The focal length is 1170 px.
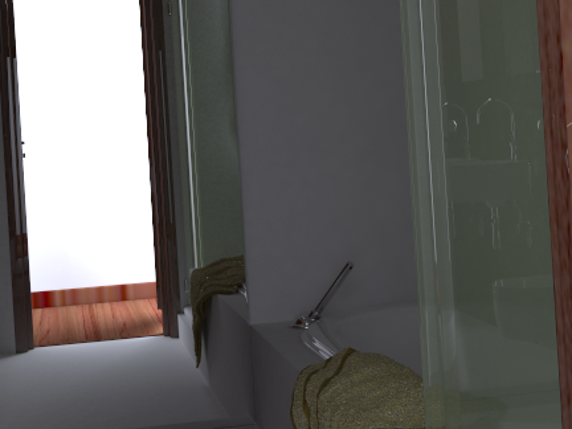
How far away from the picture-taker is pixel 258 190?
3.86 metres

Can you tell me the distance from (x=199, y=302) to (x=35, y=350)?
533mm

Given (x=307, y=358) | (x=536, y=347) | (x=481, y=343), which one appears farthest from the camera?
(x=307, y=358)

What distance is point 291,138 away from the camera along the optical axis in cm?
387

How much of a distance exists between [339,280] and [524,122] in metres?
2.07

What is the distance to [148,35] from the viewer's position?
3.74m

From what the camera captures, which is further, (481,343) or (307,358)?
(307,358)

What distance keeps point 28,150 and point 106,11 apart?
1.65 ft

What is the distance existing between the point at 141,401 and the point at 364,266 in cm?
85

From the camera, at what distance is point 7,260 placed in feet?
12.1

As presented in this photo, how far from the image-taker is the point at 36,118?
3.69 metres

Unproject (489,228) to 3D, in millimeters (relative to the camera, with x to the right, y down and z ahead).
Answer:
(316, 21, 1829)

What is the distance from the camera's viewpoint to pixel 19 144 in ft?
12.1

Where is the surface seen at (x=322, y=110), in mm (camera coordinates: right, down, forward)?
(121, -346, 3885)

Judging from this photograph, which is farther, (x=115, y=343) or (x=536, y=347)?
(x=115, y=343)

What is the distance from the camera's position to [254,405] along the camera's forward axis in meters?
3.89

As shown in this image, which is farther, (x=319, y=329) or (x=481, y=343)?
(x=319, y=329)

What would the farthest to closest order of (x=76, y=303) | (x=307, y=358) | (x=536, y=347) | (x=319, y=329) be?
(x=76, y=303) → (x=319, y=329) → (x=307, y=358) → (x=536, y=347)

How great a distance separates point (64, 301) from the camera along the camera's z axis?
374 centimetres

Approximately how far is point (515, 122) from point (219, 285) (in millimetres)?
2244

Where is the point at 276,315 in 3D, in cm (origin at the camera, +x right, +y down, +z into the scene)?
(-3, 33, 390)

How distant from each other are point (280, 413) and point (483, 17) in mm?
1911

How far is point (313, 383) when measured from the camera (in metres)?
2.87
